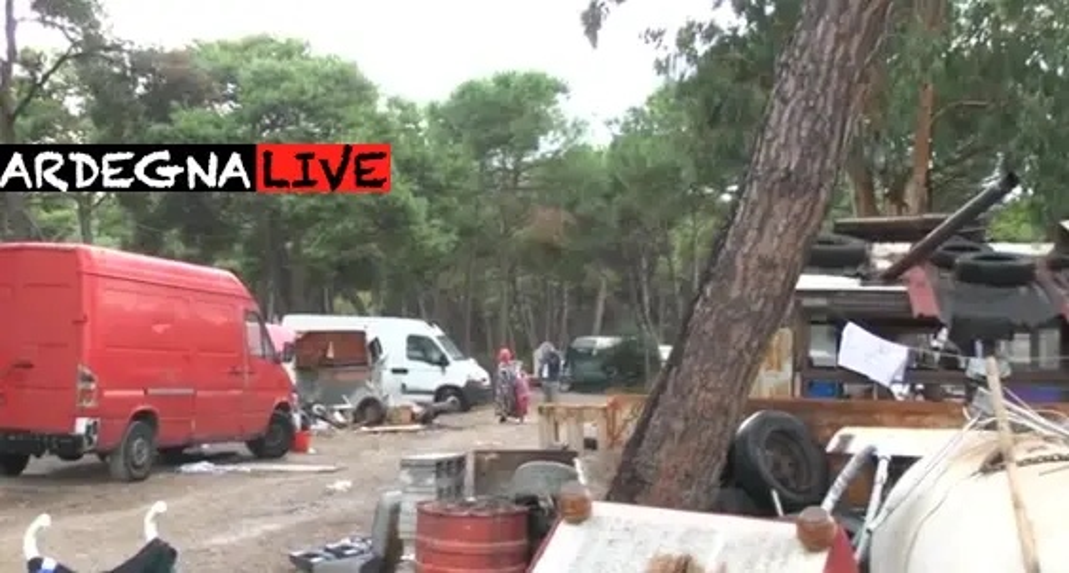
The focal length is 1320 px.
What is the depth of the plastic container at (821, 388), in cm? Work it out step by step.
Edge pixels: (806, 388), (840, 389)
Physical span ≈ 23.6 cm
Span in the image = √((840 - 806)² + (389 - 388)²) = 34 px
Depth = focal length · physical span / span in the image = 1320 · 23.6 / 34 = 916.2 cm
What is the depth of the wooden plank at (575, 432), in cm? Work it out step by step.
Edge pixels: (575, 416), (575, 451)
Physical span ≈ 31.0 cm
Span in the image = 451 - 416 = 35 px
Depth = focal length · physical span / span in the image = 1320 · 31.0 / 35 = 1169.1 cm
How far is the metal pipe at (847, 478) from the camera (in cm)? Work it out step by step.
Edge pixels: (871, 444), (822, 509)
Physical span ≈ 38.2 cm
Span in the image = √((871 - 822)² + (509 - 444)²) = 81 px
Depth = focal length · physical span / span in the image = 1320 · 38.2 / 81 = 622.5 cm
